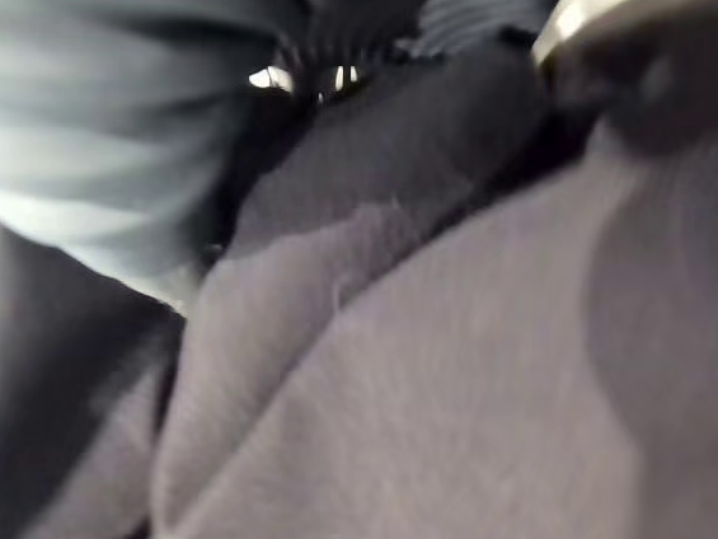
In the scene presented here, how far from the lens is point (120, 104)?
0.182ft

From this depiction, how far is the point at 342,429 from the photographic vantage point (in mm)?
63

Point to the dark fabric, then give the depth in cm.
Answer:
(463, 385), 5.9 cm

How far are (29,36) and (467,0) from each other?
0.123 metres

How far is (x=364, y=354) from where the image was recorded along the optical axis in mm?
65

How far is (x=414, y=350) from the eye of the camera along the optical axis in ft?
0.207

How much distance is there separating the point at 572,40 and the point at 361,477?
9.5cm

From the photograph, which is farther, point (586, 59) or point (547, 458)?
point (586, 59)

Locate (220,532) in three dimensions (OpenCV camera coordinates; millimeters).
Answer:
(-23, 44, 62)

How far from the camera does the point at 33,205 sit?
2.59 inches

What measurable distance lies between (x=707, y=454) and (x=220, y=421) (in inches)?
2.80

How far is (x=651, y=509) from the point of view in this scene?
46 mm

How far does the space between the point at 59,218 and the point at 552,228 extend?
8.6 centimetres

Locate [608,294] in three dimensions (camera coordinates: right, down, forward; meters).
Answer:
(0.037, 0.004, 0.058)

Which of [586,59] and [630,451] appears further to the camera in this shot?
[586,59]

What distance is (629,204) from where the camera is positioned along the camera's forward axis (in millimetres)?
62

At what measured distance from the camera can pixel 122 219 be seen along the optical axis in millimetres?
71
